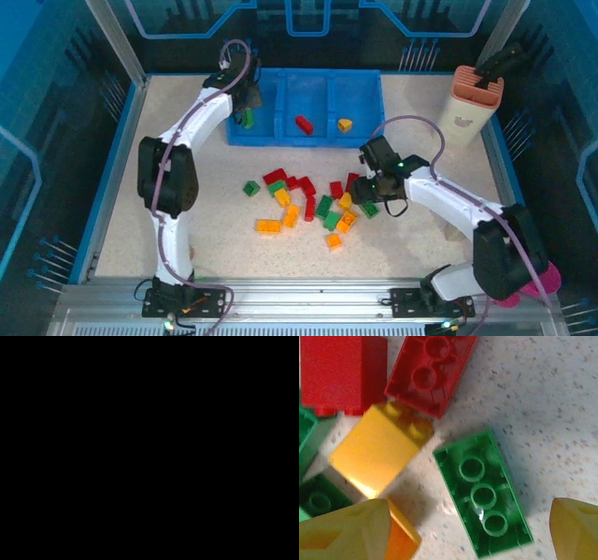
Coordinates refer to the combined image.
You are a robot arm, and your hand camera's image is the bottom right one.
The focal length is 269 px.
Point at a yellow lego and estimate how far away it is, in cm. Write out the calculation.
Location: (379, 447)
Edges: (358, 423), (406, 465)
Size in the image = √((406 - 358)² + (465 - 423)²) = 64 px
Actual size ≈ 3.1 cm
Distance = focal length · actual size / size in the image = 269 · 3.1 / 64 = 13.0 cm
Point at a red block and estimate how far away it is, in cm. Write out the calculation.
Location: (342, 369)
Edges: (300, 371), (386, 371)
Size in the image = 386 - 300 = 86 px
Actual size ≈ 4.3 cm
Distance = focal length · actual size / size in the image = 269 · 4.3 / 86 = 13.5 cm
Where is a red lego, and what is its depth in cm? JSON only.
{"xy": [438, 345], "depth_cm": 13.8}
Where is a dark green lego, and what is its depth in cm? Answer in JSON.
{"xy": [483, 493], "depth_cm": 14.3}
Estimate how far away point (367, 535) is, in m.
0.075
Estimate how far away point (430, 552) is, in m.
0.168
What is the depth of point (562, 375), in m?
0.148
